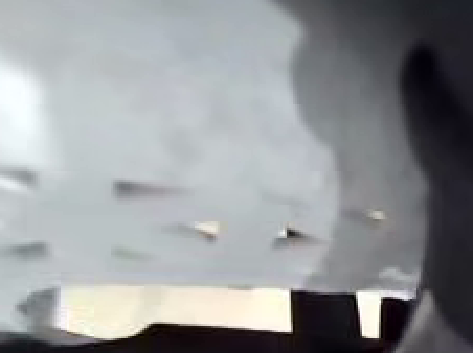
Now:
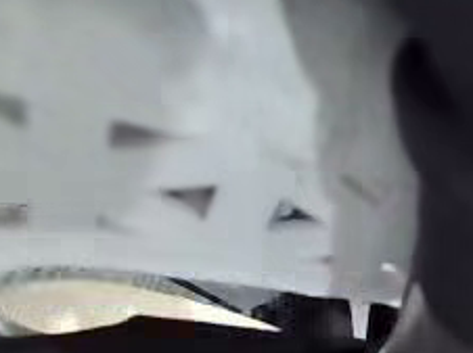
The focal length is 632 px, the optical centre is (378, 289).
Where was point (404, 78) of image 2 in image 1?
on the gripper
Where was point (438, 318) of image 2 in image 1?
on the gripper
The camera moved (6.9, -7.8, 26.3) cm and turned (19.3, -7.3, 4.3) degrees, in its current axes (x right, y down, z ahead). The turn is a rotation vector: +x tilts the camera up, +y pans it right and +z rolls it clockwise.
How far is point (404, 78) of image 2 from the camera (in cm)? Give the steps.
Same point in image 1: it moves with the camera, so can't triangulate
Depth ≈ 7.1 cm
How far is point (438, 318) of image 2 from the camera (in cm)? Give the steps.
Same point in image 1: it moves with the camera, so can't triangulate
Depth ≈ 8.9 cm
